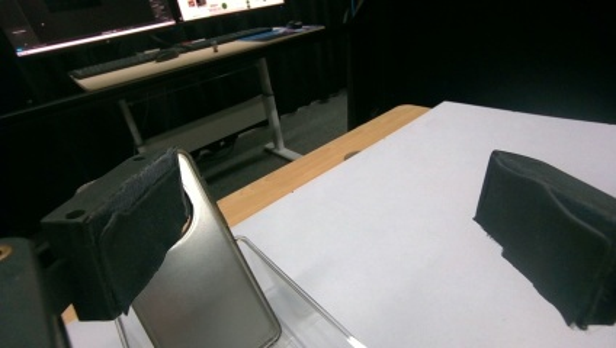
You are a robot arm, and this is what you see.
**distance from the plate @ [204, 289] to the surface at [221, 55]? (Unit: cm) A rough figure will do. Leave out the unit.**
102

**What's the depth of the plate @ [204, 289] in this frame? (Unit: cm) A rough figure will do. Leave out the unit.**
23

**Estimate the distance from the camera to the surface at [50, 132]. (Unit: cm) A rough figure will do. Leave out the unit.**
128

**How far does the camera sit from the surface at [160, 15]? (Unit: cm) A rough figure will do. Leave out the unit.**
138

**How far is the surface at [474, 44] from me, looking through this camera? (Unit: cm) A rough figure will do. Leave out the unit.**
114

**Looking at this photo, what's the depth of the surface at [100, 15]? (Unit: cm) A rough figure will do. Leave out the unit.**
125

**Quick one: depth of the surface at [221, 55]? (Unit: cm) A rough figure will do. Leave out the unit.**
109

